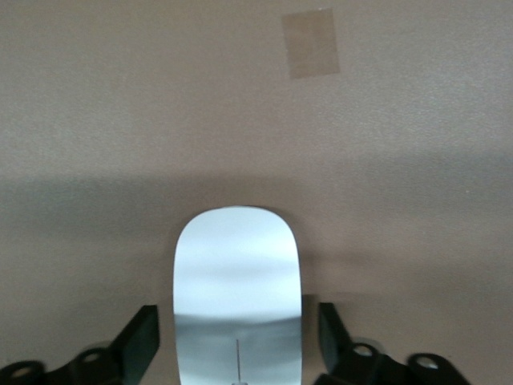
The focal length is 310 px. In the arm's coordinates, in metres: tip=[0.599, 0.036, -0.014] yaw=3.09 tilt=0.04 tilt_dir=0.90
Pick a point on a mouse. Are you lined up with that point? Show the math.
Mouse: pixel (237, 273)
Going straight down, the gripper lands at: (239, 313)
Error right in the picture ≈ 0.002 m
Error up in the picture ≈ 0.028 m
Picture right, in the arm's axes = (cos(yaw), sin(yaw)) = (cos(3.09), sin(3.09)) = (-0.999, 0.052)
Picture up, in the arm's axes = (-sin(yaw), cos(yaw)) = (-0.052, -0.999)
Move = error right × picture right + error up × picture up = 0.002 × (-0.999, 0.052) + 0.028 × (-0.052, -0.999) = (-0.003, -0.028) m
Goal = tip + move = (0.599, 0.036) + (-0.003, -0.028) = (0.596, 0.008) m
Distance to move = √((-0.003)² + (-0.028)²) = 0.028 m
Lined up (within 0.02 m)? 0.028 ≥ 0.02, so no
